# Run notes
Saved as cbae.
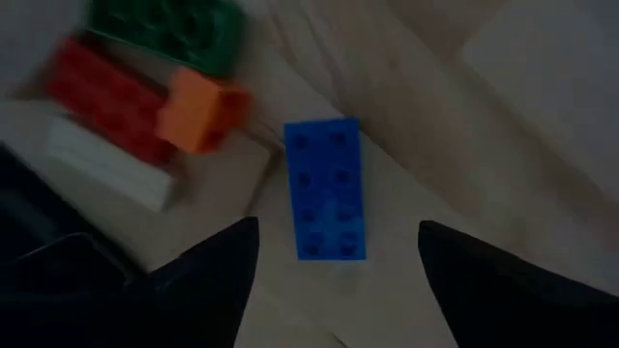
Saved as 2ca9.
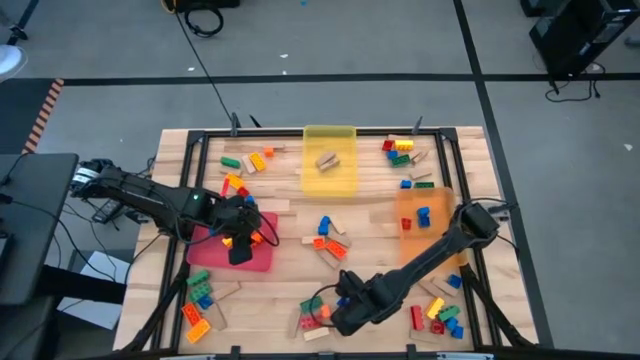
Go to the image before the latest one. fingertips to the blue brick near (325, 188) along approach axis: 3.5 cm
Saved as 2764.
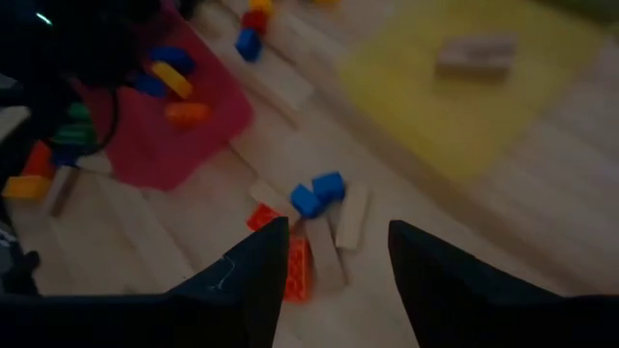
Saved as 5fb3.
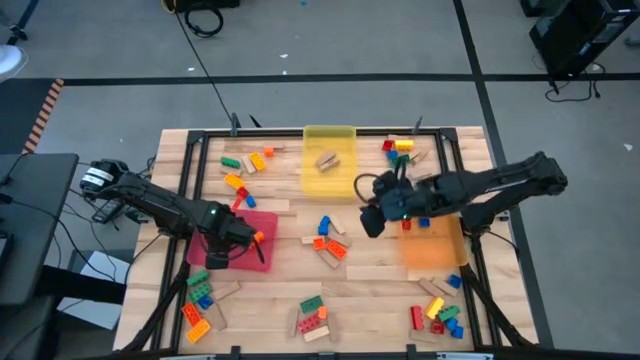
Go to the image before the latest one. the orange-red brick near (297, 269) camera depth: 32.5 cm
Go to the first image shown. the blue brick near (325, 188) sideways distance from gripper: 0.5 cm left
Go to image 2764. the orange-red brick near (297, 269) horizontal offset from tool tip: 2.7 cm left
